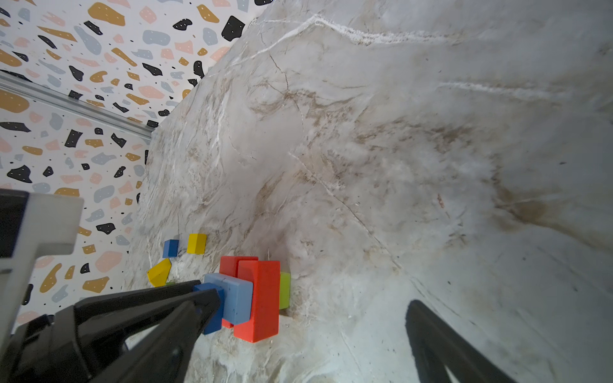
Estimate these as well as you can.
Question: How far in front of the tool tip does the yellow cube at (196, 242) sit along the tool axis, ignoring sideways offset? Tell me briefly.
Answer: Still 206 mm.

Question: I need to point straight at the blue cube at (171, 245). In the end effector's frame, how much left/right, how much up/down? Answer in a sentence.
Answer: To line the gripper up with the blue cube at (171, 245) in its own frame, it should move 245 mm to the left and 184 mm down.

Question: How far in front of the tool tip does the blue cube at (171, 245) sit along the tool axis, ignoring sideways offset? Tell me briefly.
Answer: Still 261 mm.

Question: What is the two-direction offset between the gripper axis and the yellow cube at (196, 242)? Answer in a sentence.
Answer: It's 162 mm to the left and 134 mm down.

